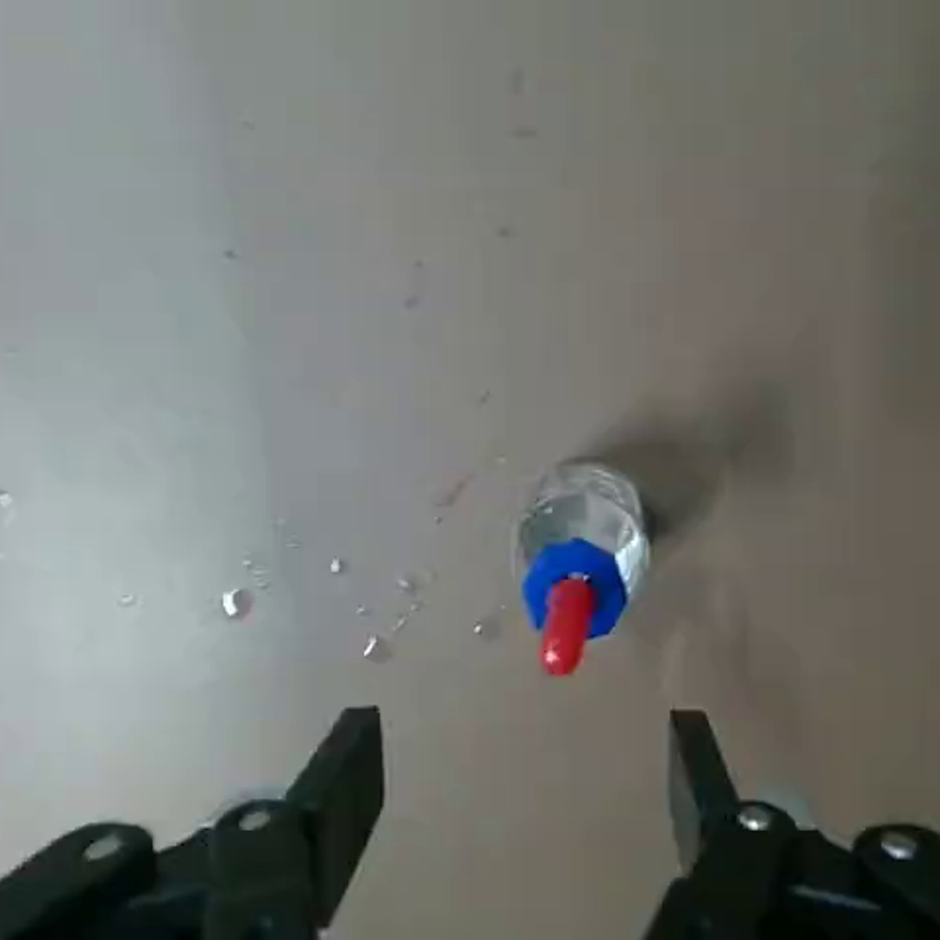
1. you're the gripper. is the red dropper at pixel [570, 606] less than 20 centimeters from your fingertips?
yes
